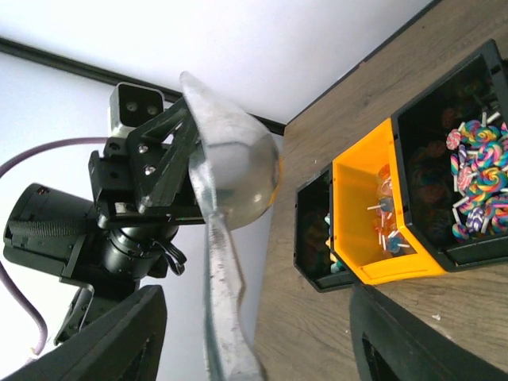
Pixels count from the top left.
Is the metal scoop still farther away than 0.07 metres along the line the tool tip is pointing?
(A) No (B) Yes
(A) No
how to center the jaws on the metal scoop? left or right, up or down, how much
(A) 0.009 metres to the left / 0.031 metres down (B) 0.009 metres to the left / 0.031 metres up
(B) 0.009 metres to the left / 0.031 metres up
